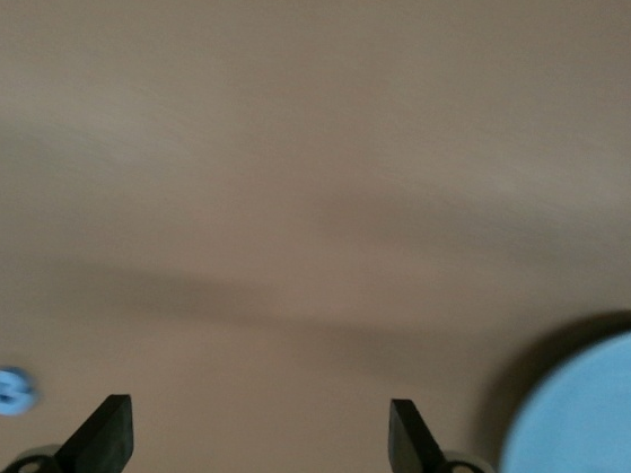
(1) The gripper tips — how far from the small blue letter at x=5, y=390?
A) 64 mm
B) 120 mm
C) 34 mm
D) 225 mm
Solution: D) 225 mm
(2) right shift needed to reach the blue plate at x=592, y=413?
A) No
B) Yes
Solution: B) Yes
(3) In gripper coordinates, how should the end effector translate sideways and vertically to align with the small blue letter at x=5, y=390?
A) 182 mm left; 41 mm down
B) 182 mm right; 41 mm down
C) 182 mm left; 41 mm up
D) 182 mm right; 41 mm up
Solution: A) 182 mm left; 41 mm down
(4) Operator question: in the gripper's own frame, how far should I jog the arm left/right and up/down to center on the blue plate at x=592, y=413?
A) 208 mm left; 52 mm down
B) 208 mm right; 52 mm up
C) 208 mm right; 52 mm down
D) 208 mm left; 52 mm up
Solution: C) 208 mm right; 52 mm down
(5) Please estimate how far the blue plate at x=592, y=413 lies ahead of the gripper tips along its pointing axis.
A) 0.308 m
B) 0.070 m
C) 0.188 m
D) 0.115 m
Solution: D) 0.115 m
